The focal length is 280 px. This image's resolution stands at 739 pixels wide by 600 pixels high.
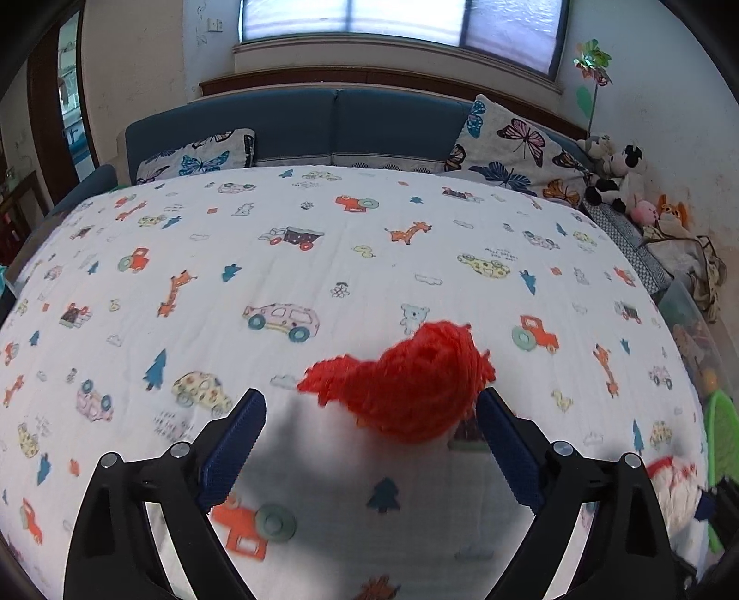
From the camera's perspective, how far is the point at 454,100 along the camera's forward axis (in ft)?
2.713

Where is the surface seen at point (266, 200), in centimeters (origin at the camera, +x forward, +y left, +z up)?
(28.1, 11.2, 12.6)

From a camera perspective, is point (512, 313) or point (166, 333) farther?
point (512, 313)

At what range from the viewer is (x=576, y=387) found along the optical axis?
0.542 feet

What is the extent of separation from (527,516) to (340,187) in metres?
0.346

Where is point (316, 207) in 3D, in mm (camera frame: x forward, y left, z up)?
(273, 53, 109)

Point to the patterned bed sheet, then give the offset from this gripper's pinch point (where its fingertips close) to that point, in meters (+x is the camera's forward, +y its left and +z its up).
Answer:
(323, 258), offset (0.094, 0.037, 0.080)

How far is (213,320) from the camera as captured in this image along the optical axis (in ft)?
0.589

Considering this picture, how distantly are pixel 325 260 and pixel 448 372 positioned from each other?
0.145 meters

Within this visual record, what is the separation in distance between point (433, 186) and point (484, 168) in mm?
701

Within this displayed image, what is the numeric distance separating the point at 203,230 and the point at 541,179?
1.076m

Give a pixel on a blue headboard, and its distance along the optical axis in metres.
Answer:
(323,124), 0.873 metres

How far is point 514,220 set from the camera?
0.991 feet

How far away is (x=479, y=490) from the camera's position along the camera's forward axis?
123mm

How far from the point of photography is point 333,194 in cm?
29.2

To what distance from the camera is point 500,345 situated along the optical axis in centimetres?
18.4

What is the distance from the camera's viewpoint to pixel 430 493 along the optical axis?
0.122 m

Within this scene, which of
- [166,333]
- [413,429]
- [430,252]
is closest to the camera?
[413,429]

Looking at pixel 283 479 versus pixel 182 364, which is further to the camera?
pixel 182 364
